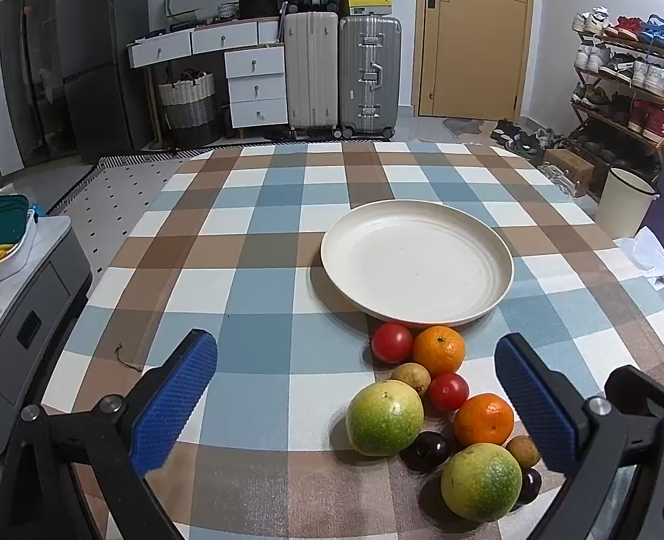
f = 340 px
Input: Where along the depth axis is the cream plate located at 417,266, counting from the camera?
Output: around 422 millimetres
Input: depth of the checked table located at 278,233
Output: around 489 millimetres
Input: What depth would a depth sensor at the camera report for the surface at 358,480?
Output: around 233 millimetres
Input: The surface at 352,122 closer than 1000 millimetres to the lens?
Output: no
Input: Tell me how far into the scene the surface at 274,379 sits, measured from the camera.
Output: around 310 millimetres
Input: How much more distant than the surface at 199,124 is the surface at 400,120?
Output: around 466 millimetres
